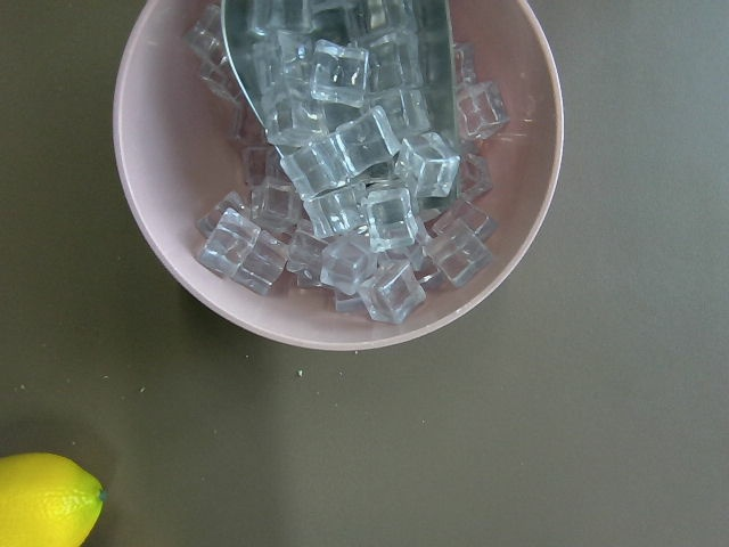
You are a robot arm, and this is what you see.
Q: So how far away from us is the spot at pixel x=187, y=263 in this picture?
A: Roughly 248 mm.
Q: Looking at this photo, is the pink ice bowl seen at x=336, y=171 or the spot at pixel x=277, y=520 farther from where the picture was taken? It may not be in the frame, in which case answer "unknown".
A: The spot at pixel x=277, y=520.
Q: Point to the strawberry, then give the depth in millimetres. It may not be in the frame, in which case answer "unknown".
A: unknown
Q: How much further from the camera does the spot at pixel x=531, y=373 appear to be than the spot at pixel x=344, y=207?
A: Roughly 94 mm.
